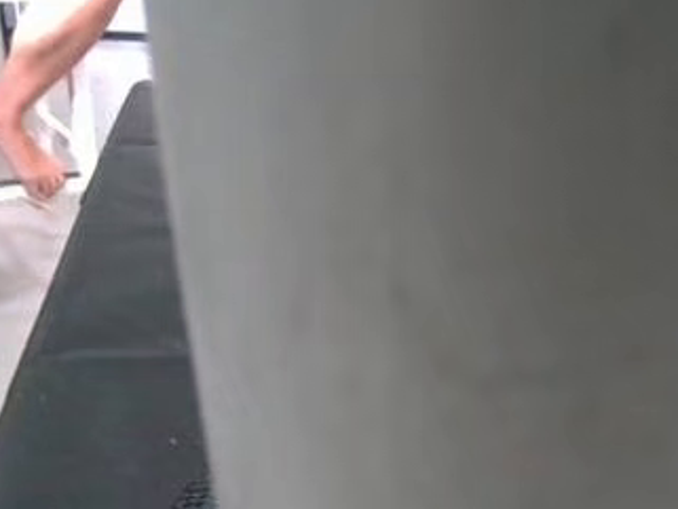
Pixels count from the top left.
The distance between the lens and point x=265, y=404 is 2.2in.
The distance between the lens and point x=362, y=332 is 2.0in.
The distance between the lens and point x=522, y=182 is 1.7in.
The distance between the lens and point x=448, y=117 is 1.7in.
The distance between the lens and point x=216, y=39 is 2.0in.
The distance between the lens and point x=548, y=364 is 1.8in.
